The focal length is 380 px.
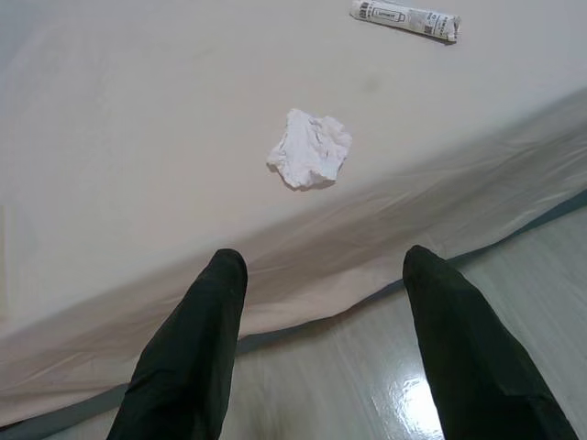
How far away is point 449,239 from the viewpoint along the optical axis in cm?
49.6

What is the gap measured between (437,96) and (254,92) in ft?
0.68

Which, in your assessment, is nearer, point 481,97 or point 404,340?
point 481,97

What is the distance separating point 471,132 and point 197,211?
28.9 centimetres

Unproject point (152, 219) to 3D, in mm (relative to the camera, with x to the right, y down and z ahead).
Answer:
(-150, 0, 387)

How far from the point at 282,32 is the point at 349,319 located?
20.13 inches

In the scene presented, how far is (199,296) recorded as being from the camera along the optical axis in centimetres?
7.6

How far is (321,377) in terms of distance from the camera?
680mm

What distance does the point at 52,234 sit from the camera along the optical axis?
40.1cm

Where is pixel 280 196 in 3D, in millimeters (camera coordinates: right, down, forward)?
(-17, -23, 375)

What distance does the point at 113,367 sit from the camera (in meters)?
0.47

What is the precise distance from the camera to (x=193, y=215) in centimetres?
38.0

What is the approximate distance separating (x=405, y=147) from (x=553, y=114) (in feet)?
0.52

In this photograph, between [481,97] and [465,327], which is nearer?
[465,327]

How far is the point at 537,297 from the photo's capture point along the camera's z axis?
686 millimetres

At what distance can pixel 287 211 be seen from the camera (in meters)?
0.37

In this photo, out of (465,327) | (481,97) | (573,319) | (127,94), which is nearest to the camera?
(465,327)

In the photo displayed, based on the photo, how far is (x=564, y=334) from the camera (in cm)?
64.9

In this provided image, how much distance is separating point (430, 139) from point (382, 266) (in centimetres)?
19.3

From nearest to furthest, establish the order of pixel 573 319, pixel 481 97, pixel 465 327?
pixel 465 327
pixel 481 97
pixel 573 319

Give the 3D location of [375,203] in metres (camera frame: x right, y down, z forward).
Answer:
(0.082, -0.016, 0.390)

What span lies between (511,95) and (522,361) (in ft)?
1.30
